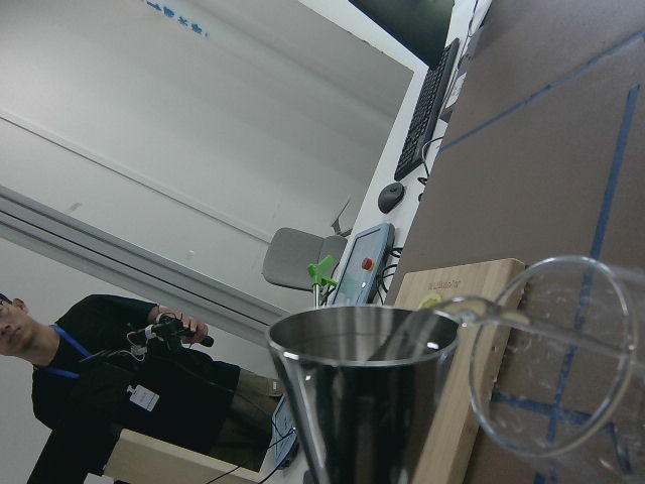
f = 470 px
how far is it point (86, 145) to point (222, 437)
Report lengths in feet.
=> 5.6
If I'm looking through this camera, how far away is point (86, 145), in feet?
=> 8.0
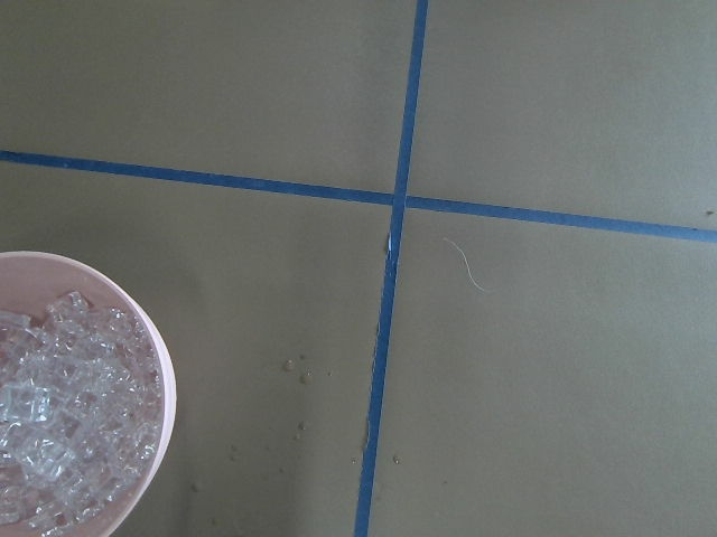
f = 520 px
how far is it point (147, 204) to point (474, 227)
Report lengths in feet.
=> 0.9
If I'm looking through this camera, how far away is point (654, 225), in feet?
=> 1.4
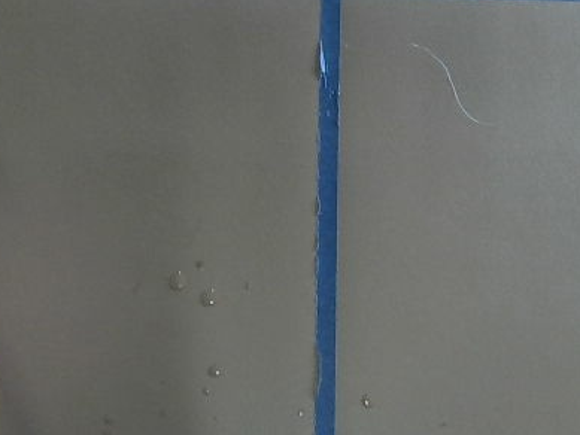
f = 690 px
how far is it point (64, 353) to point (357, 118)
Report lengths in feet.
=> 0.6
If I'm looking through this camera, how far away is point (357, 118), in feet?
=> 1.1
